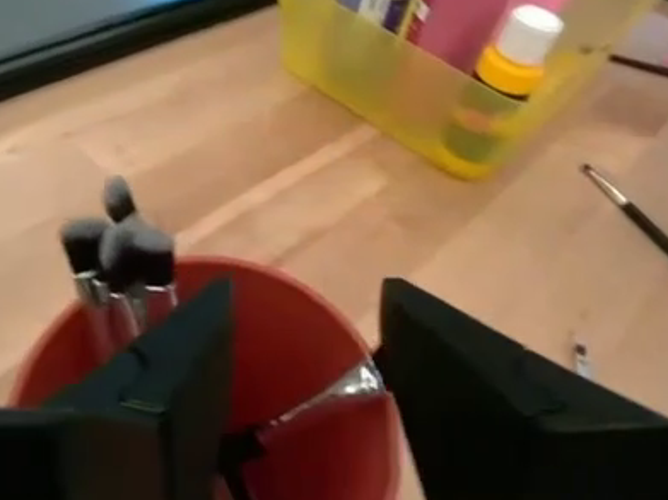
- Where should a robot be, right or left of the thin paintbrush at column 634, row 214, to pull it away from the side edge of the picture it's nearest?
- left
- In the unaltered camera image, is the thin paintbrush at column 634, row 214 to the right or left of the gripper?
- right
